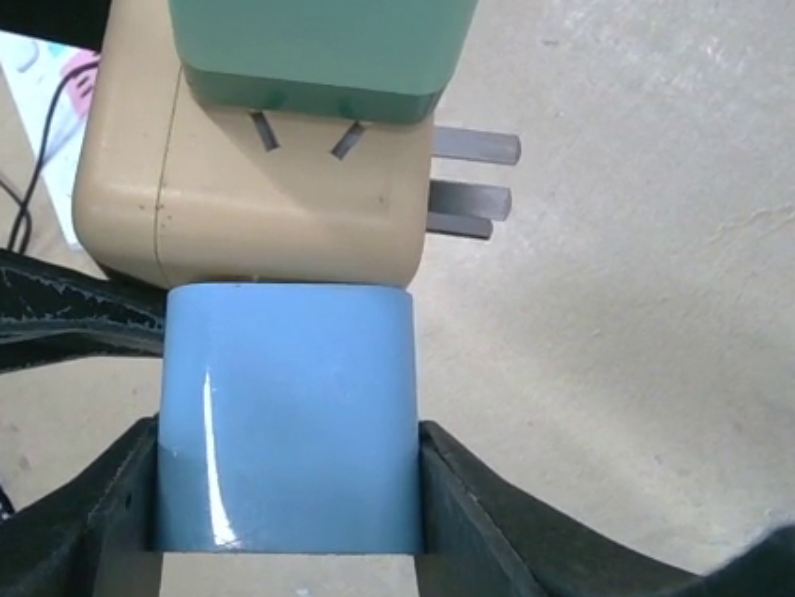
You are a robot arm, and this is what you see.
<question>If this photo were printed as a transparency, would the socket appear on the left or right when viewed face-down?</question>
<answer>right</answer>
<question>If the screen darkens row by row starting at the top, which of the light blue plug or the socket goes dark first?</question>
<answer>the socket</answer>
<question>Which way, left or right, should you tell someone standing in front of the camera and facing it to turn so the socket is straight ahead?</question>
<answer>right</answer>
